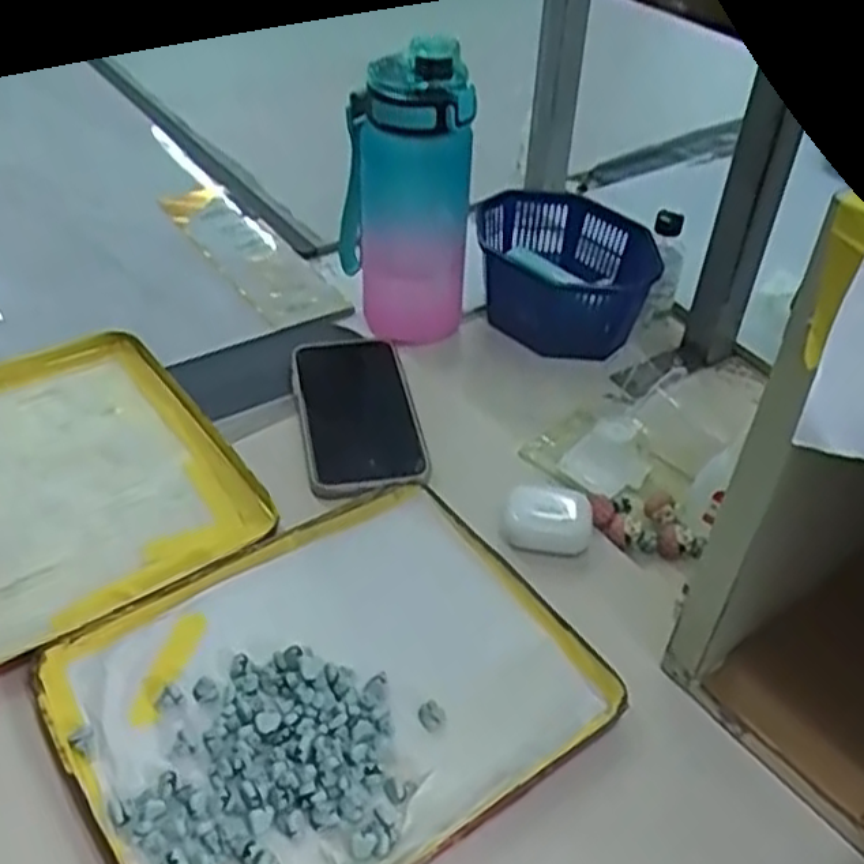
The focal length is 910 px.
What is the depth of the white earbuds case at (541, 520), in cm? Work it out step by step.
Endpoints: (501, 520), (592, 520)
Actual size: about 5.6 cm
Size in pixels = 592 - 501 = 91 px
Depth = focal length * actual size / size in pixels = 910 * 5.6 / 91 = 56.0 cm
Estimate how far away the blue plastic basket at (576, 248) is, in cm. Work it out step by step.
Endpoints: (483, 268), (664, 268)
Actual size: about 14.7 cm
Size in pixels = 664 - 483 = 181 px
Depth = focal length * actual size / size in pixels = 910 * 14.7 / 181 = 73.9 cm
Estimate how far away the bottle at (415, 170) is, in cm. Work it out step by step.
Endpoints: (415, 38), (398, 343)
Actual size: about 22.8 cm
Size in pixels = sqrt((415 - 398)^2 + (343 - 38)^2) = 305 px
Depth = focal length * actual size / size in pixels = 910 * 22.8 / 305 = 68.0 cm
